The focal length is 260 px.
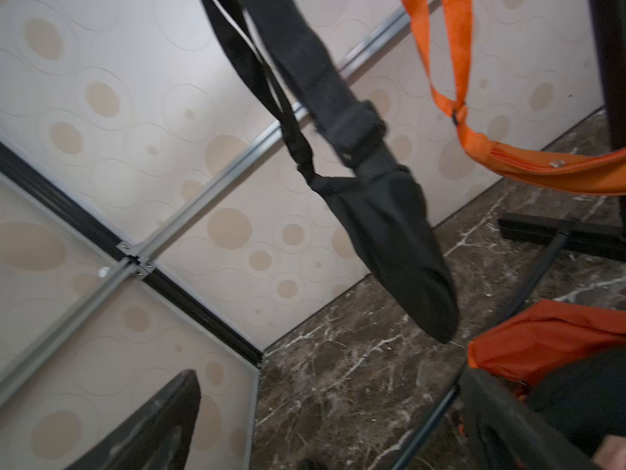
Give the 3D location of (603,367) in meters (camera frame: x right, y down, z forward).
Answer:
(0.269, 0.115, 0.224)

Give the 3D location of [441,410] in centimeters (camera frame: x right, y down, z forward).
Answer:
(18.4, 23.4, 36.3)

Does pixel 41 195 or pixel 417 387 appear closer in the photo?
pixel 417 387

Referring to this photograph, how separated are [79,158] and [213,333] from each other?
0.49m

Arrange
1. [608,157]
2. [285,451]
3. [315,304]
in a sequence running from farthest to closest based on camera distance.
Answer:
1. [315,304]
2. [285,451]
3. [608,157]

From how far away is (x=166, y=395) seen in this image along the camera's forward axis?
0.08 metres

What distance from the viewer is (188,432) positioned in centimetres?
9.0

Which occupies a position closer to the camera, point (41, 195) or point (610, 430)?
point (610, 430)

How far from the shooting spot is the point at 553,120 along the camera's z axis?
0.61m

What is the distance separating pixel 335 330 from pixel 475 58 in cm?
66.6

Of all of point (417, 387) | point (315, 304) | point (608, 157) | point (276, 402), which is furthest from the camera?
point (315, 304)

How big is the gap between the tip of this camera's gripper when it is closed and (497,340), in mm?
348

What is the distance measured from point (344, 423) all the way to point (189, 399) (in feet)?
1.55

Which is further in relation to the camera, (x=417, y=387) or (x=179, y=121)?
(x=179, y=121)

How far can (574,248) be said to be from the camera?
40.3 cm

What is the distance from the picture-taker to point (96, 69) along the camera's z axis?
520 millimetres

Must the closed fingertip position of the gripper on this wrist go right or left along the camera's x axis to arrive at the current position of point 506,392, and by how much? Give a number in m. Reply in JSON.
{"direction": "right", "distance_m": 0.052}

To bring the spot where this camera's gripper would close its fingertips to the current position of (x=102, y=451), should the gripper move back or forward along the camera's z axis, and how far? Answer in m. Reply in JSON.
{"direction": "back", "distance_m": 0.030}

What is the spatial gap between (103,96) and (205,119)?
18.4 centimetres

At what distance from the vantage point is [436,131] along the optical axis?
614 millimetres

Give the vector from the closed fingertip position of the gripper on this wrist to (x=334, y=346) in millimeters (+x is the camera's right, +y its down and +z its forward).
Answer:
(47, 194, 519)

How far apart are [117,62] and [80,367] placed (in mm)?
515

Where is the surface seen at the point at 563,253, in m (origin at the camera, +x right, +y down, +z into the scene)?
(0.426, 0.029, 0.417)

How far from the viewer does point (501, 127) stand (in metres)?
0.62

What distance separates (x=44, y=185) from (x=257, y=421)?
0.66 metres

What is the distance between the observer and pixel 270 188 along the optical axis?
63.8 cm

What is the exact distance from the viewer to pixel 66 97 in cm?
53.5
